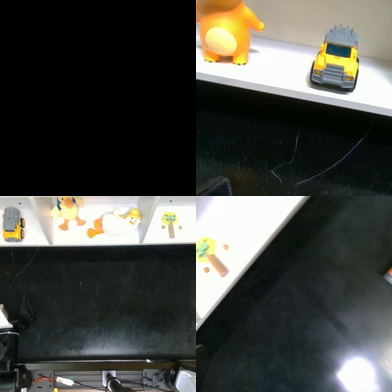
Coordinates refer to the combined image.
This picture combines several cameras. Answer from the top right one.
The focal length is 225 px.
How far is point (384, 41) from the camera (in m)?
0.43
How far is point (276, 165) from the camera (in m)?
0.31
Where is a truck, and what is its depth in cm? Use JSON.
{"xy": [336, 59], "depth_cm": 28.5}
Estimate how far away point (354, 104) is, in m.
0.30
